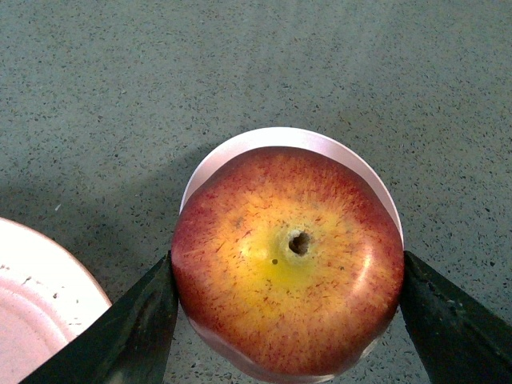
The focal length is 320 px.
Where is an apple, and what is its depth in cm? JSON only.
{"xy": [289, 250], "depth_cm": 8.3}
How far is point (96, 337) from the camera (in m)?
0.07
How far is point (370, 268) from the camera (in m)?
0.08
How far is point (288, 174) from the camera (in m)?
0.09
